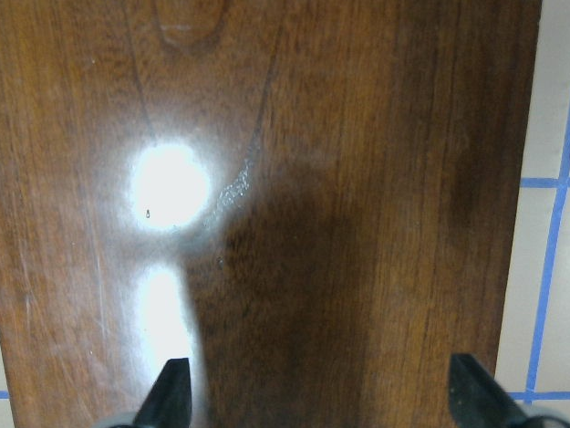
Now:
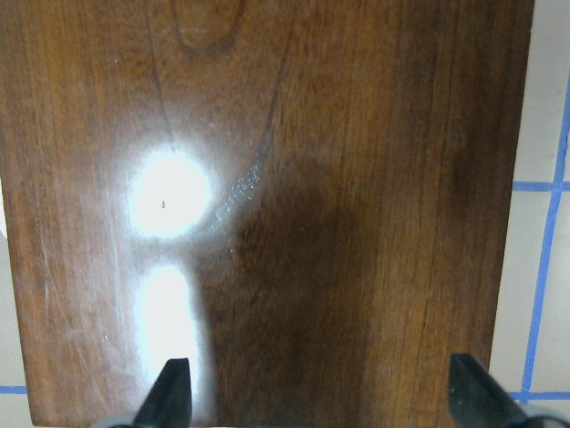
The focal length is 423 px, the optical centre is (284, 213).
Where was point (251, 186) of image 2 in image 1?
[240, 193]
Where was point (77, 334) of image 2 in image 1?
[61, 349]
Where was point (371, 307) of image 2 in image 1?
[370, 319]
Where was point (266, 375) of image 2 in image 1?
[260, 390]
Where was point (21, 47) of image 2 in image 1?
out of view
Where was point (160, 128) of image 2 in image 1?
[142, 132]
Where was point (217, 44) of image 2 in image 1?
[201, 42]
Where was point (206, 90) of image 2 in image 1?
[191, 92]
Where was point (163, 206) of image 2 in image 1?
[148, 215]
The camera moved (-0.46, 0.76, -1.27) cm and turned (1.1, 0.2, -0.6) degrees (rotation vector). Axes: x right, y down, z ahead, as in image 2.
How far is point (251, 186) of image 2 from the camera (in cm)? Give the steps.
Same point in image 1: (240, 193)
Lens distortion: small
With the camera's turn undone = (240, 193) rotated by (-1.1, -0.2, 0.6) degrees = (239, 201)
Shift in y = 201 - 186 = 15 px
Pixels from centre = 201 - 213 = -12 px
Depth = (focal length * move down - pixels from centre * move ahead) / shift = (423 * 0.76 - (-12) * (-1.27)) / 15 = (321.48 - 15.24) / 15 = 306.24 / 15 = 20.4 cm
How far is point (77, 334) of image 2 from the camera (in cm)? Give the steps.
Same point in image 1: (61, 349)
Lens distortion: small
With the camera's turn undone = (61, 349) rotated by (-1.1, -0.2, 0.6) degrees = (56, 356)
Shift in y = 356 - 334 = 22 px
Pixels from centre = 356 - 213 = 143 px
Depth = (focal length * move down - pixels from centre * move ahead) / shift = (423 * 0.76 - 143 * (-1.27)) / 22 = (321.48 - (-181.61)) / 22 = 503.09 / 22 = 22.9 cm
